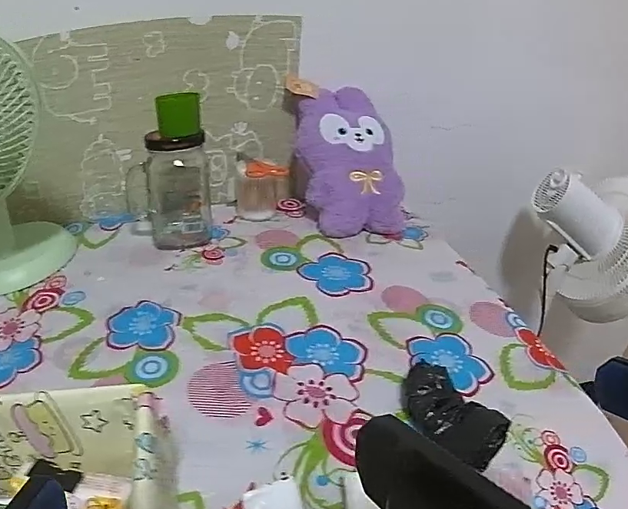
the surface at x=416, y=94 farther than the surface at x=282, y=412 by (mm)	372
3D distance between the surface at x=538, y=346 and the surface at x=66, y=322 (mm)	472
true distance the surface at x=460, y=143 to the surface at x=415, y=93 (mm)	124
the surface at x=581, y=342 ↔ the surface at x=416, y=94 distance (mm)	869
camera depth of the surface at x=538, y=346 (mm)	434
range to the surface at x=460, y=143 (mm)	770
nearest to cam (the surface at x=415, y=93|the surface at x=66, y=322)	surface at x=66, y=322
